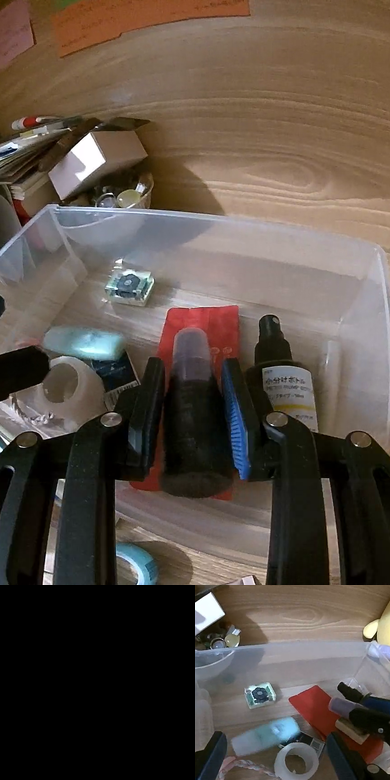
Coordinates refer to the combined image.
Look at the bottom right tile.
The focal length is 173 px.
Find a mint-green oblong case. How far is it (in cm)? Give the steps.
Position in the image: (267, 736)
Edge pixels: (233, 749), (298, 724)
Apparent size = sqrt((298 - 233)^2 + (749 - 724)^2) = 70 px
True size ≈ 7.4 cm
Distance = focal length * true size / apparent size = 173 * 7.4 / 70 = 18.3 cm
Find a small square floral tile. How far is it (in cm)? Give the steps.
Position in the image: (259, 695)
Edge pixels: (245, 699), (274, 690)
Apparent size = sqrt((274 - 245)^2 + (699 - 690)^2) = 30 px
True size ≈ 3.7 cm
Distance = focal length * true size / apparent size = 173 * 3.7 / 30 = 21.3 cm
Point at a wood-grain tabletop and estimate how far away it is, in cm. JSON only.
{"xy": [305, 601], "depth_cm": 26.8}
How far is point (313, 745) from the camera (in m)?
0.18
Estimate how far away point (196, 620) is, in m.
0.17
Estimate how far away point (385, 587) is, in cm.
26.6
